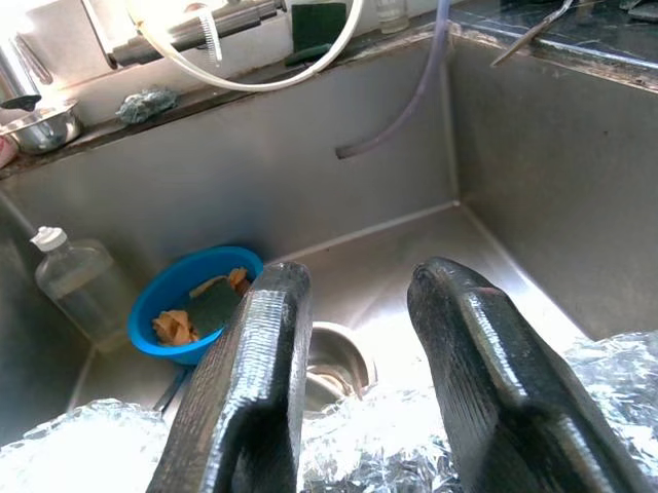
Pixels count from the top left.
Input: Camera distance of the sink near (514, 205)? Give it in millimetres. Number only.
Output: 403
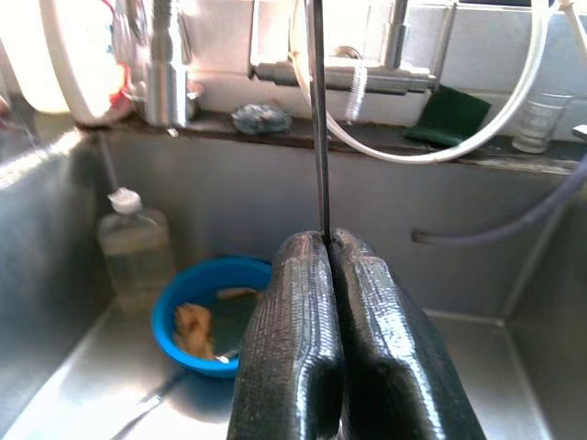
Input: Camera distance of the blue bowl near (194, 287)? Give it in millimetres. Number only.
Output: 456
